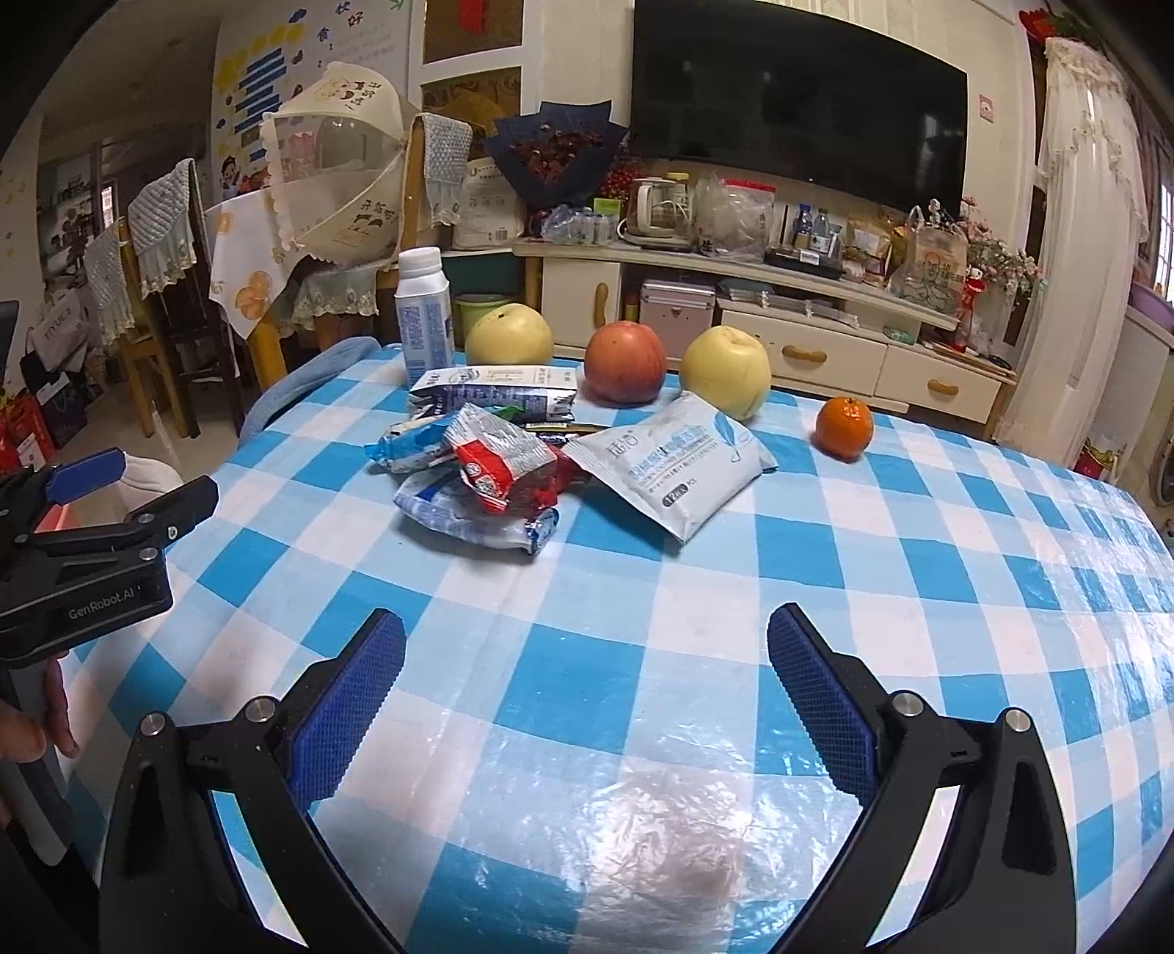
Q: Tell me how far into the scene the cluttered low cabinet at (771, 323) sits, measured from the camera. (Unit: mm) Answer in a sentence.
A: It's 1199 millimeters away.
Q: Tell me how far into the scene the crumpled red-and-white packet at (503, 459) sits, measured from the camera. (Unit: mm) Answer in a sentence.
A: It's 230 millimeters away.
Q: Tell me how far into the scene the white pouch at (679, 463) sits, measured from the camera. (Unit: mm) Answer in a sentence.
A: It's 273 millimeters away.
Q: Tell me how far into the scene the worktop at (661, 624) sits, measured from the camera. (Unit: mm) Answer in a sentence.
A: It's 212 millimeters away.
Q: Tell me how far into the scene the silvery blue bag at (470, 518) sits, measured from the camera. (Unit: mm) Answer in a sentence.
A: It's 231 millimeters away.
Q: Tell me how far into the scene the yellow pear at (508, 335) sits, measured from the camera. (Unit: mm) Answer in a sentence.
A: It's 366 millimeters away.
Q: For a 90 millimeters opening, is the red apple at (626, 362) narrow enough? Yes or no?
A: yes
Q: what is distance between the small orange at (844, 428) and the silvery blue bag at (470, 518)
(Unit: mm) Answer in a sentence.
A: They're about 289 millimeters apart.
